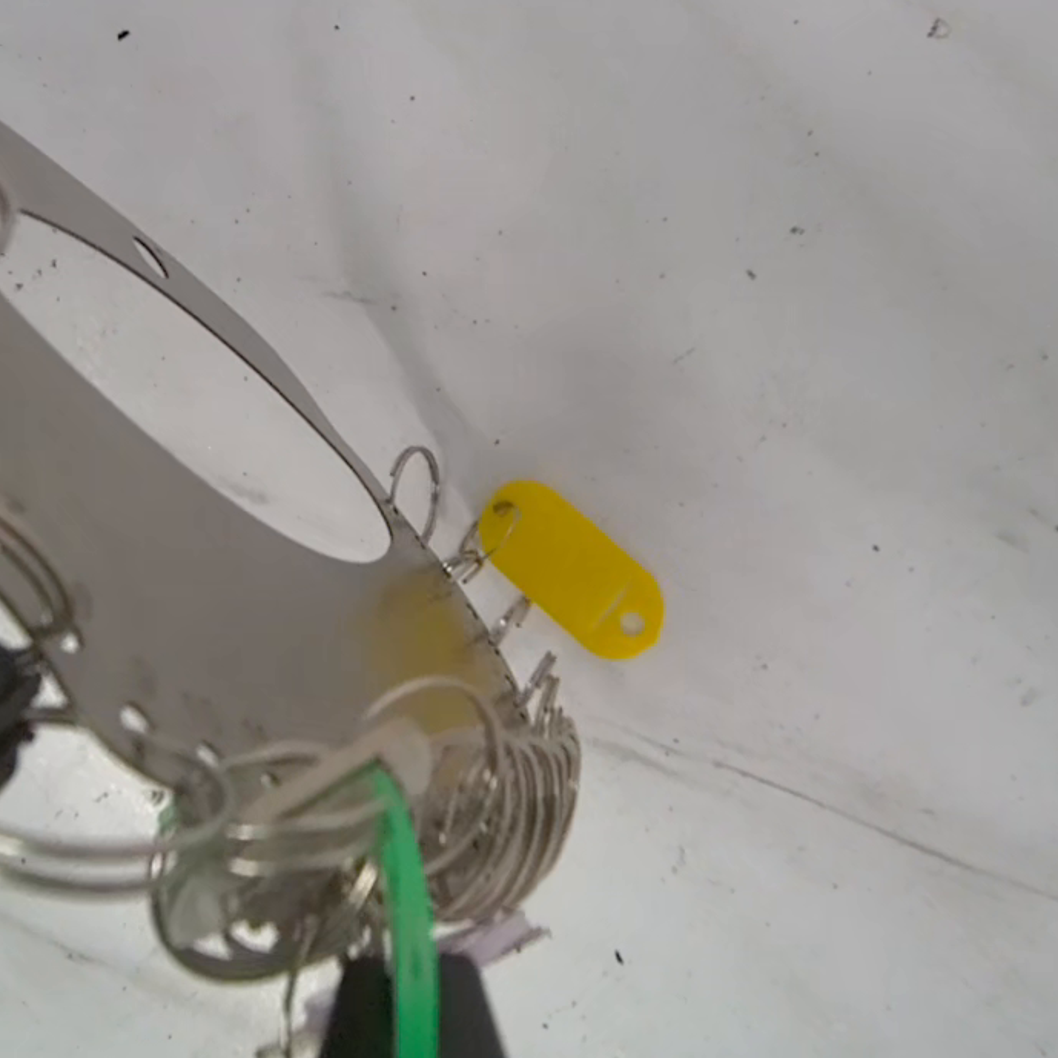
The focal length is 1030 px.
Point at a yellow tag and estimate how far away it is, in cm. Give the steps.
Location: (547, 547)
Opposite edges: (491, 500), (653, 641)
Size in pixels = sqrt((653 - 491)^2 + (641 - 500)^2) = 215 px
True size ≈ 4.9 cm
Distance from the camera = focal length * true size / size in pixels = 1030 * 4.9 / 215 = 23.5 cm
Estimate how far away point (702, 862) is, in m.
0.238
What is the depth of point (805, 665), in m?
0.236
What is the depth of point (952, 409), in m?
0.233
